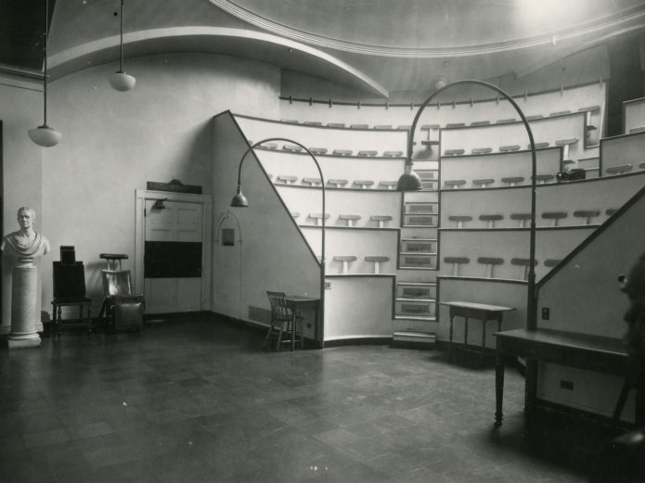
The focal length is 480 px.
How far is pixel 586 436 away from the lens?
4321 mm

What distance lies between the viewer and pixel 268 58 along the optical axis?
12.9 m

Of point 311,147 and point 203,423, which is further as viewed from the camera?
point 311,147

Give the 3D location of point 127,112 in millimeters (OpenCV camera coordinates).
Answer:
(-4281, -2838, 10625)

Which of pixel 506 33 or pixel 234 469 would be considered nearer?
pixel 234 469

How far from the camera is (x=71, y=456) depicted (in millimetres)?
3794

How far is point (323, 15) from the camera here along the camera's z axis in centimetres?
1193

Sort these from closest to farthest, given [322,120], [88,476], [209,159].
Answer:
1. [88,476]
2. [209,159]
3. [322,120]

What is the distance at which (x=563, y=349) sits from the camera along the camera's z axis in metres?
4.03

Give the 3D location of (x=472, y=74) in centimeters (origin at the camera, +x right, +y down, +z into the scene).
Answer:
(449, -498, 1415)

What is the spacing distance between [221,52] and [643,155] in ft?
31.3

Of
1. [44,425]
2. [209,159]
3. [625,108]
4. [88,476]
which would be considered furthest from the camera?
[209,159]

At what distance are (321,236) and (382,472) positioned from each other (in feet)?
19.4

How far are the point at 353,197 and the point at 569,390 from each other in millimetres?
5791

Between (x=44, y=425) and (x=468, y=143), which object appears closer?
(x=44, y=425)

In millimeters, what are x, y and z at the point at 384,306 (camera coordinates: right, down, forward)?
(1118, 1164, 8545)

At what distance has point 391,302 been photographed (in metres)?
8.54

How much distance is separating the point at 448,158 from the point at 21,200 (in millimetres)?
7873

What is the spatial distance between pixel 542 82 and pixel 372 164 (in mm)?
5800

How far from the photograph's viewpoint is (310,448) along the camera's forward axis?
3.99m

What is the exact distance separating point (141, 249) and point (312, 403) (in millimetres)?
7031

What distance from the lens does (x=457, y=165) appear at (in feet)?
31.5

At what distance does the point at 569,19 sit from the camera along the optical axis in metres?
11.4
